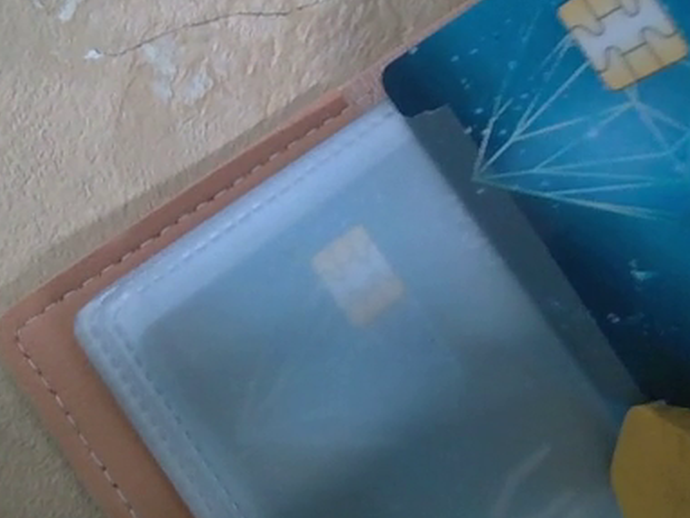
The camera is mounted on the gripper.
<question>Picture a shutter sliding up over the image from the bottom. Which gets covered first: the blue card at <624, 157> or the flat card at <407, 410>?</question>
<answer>the flat card</answer>
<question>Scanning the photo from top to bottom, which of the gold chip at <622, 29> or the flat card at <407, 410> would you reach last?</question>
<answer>the flat card</answer>
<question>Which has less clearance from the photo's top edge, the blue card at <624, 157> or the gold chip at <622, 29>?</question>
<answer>the gold chip</answer>
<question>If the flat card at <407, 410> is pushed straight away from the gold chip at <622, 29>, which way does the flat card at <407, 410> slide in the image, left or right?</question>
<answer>left</answer>
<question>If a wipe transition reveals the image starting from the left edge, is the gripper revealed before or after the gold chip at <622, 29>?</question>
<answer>before</answer>
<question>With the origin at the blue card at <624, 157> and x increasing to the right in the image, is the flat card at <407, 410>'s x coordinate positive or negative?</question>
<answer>negative</answer>
